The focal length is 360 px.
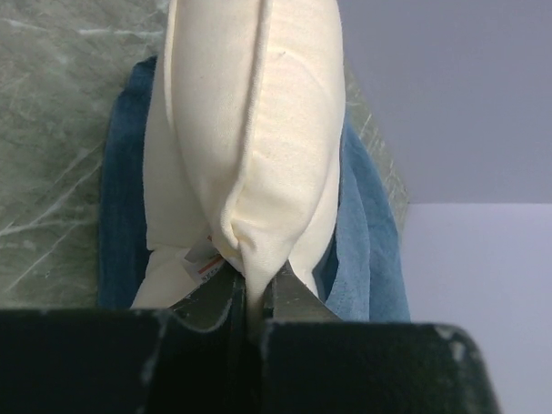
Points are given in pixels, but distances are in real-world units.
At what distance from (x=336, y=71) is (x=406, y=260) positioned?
0.847 metres

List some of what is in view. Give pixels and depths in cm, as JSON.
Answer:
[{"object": "pillow", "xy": [252, 124], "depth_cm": 11.4}, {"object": "pillowcase", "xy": [120, 187], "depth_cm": 27.8}]

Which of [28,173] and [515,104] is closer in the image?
[28,173]

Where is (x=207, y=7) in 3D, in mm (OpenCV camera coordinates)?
(-24, -69, 123)

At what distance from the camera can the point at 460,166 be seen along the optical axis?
783 millimetres

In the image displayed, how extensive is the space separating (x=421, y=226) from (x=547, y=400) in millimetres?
435

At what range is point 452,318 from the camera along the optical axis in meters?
0.782

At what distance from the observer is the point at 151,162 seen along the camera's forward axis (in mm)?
137

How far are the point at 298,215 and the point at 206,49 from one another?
6.5cm

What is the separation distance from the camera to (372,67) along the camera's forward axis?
627 mm

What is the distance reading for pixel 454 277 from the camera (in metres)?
0.824

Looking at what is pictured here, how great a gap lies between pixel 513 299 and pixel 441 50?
1.758 ft

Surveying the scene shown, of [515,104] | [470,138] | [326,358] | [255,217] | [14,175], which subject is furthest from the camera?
[470,138]

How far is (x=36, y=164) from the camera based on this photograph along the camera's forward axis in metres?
0.237

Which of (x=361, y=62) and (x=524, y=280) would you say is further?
(x=524, y=280)

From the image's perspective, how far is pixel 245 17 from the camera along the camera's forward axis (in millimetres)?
121

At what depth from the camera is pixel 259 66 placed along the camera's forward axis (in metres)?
0.118

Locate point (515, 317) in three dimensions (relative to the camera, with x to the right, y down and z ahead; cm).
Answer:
(49.4, 22.7, 72.3)
